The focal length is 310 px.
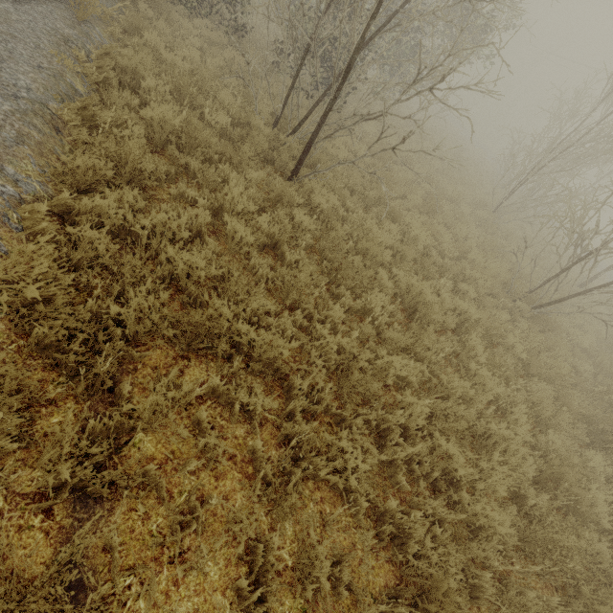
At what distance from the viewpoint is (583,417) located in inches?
259

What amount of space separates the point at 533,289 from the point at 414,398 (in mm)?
7025

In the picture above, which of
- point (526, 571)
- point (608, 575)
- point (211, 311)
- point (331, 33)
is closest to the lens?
point (211, 311)

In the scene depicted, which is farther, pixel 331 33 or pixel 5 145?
pixel 331 33

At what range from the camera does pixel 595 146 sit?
10945 millimetres

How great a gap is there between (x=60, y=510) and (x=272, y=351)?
6.84 ft

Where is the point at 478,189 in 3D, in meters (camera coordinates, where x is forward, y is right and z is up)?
(15.67, 8.79, 6.00)

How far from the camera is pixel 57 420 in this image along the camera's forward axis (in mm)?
2488

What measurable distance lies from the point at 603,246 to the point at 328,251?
6.95 meters

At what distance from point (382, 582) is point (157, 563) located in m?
2.11

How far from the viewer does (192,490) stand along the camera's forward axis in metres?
2.59

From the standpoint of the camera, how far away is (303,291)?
14.7 ft

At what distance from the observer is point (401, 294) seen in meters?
6.15

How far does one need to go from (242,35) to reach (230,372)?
38.6 feet

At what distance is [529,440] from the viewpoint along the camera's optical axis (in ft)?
15.9

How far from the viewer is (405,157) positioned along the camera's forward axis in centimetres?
1223

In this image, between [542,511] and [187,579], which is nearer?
[187,579]

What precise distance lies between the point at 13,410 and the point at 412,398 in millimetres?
3978

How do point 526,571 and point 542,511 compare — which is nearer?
point 526,571

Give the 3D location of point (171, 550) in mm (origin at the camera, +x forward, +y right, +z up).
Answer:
(2373, -1042, -1887)

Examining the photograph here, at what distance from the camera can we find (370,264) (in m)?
6.00

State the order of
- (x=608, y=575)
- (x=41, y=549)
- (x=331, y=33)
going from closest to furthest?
(x=41, y=549) → (x=608, y=575) → (x=331, y=33)

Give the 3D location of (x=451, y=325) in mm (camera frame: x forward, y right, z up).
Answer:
(5844, 2767, -356)
